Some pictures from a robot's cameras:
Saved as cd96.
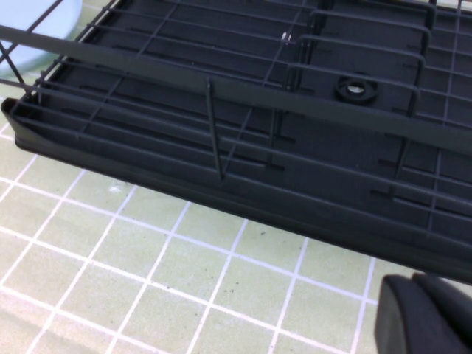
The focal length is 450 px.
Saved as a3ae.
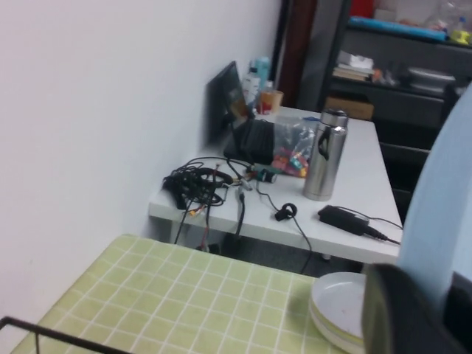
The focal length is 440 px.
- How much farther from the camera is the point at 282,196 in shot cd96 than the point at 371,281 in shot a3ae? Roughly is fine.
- 23 cm
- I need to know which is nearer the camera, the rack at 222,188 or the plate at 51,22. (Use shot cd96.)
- The rack
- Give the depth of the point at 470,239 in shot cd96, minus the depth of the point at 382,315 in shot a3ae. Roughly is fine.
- 22 cm
